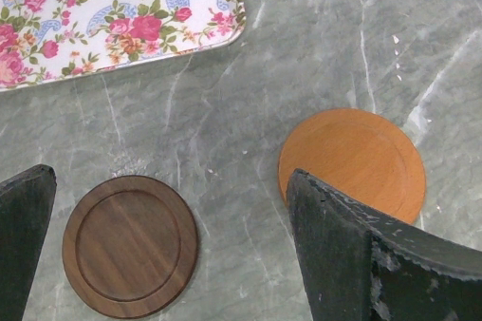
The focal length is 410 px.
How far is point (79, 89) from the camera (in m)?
0.32
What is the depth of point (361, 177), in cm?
25.9
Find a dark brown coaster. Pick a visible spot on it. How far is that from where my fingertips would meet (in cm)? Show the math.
Where the fingertips would meet: at (168, 173), depth ≈ 14.9 cm
Dark brown coaster: at (130, 247), depth ≈ 26.5 cm
Ahead = object depth - fingertip depth = 26.5 - 14.9 = 11.6 cm
Right of the fingertips ≈ -2.9 cm
Down from the fingertips ≈ 6.2 cm
Straight-line distance = √(ahead² + right² + down²) = √(11.6² + (-2.9)² + 6.2²) = 13.5 cm
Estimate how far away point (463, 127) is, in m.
0.27
